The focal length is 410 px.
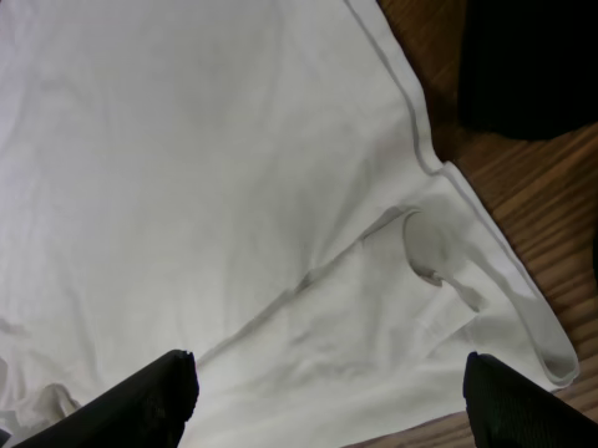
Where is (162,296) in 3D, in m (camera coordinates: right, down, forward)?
(-0.095, 0.051, 0.292)

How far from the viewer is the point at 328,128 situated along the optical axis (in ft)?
0.595

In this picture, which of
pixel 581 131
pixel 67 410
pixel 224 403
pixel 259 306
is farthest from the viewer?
pixel 67 410

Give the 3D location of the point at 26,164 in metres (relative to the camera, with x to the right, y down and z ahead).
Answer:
(-0.201, -0.044, 0.312)

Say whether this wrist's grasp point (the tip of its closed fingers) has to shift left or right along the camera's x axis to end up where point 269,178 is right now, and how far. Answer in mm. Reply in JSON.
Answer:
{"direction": "left", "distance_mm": 22}

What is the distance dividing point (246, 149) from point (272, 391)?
0.163m

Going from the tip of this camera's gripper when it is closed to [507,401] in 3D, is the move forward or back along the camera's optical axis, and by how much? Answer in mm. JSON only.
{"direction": "back", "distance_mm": 24}

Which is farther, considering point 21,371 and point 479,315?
point 21,371

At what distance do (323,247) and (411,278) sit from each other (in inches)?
1.85

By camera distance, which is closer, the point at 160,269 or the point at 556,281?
the point at 556,281

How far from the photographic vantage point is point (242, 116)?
0.202 meters

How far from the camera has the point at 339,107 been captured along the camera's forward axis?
0.175m

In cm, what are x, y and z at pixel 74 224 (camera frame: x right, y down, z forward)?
(-16.6, 0.0, 31.2)

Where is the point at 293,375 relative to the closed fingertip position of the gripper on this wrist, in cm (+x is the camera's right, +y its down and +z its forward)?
(-1.0, 6.0, 16.0)

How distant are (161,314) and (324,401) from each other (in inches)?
5.26

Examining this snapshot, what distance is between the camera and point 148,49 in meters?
0.215

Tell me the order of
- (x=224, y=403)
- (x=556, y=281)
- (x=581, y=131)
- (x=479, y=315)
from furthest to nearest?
1. (x=224, y=403)
2. (x=479, y=315)
3. (x=556, y=281)
4. (x=581, y=131)

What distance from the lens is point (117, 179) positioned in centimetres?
26.8

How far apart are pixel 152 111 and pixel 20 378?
1.405 ft

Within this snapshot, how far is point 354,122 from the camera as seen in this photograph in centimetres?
17.4

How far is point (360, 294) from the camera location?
0.206m

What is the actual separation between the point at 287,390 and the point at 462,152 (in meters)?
0.188

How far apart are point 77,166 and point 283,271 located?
16.4 cm

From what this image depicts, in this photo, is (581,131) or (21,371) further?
(21,371)

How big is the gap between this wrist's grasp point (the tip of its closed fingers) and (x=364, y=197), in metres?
0.104

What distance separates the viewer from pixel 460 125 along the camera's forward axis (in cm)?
15.3

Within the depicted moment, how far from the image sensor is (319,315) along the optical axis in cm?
22.6
